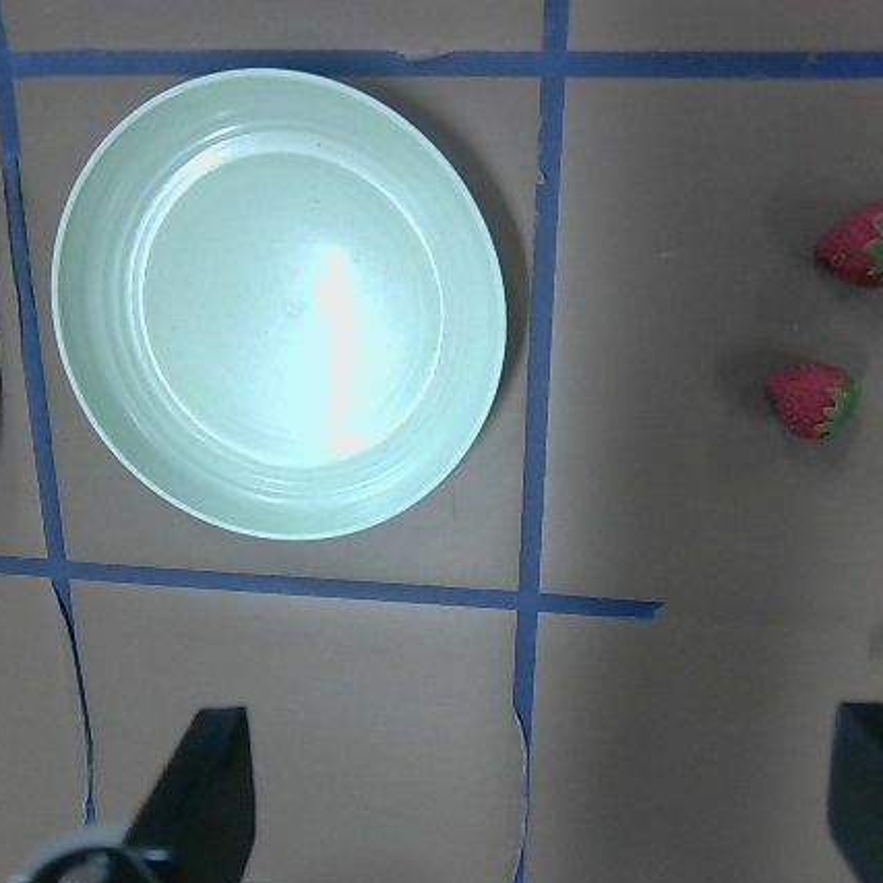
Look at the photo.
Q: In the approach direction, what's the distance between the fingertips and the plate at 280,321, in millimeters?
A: Looks like 280 mm.
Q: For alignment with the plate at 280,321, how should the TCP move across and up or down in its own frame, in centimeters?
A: It's 10 cm left and 6 cm up in the gripper's frame.
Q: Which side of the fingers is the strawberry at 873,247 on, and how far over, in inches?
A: Something like 5 in right.
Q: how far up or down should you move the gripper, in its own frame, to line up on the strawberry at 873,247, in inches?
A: You'd move 3 in up.
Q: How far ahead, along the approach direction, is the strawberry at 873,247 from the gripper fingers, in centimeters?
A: About 23 cm, forward only.
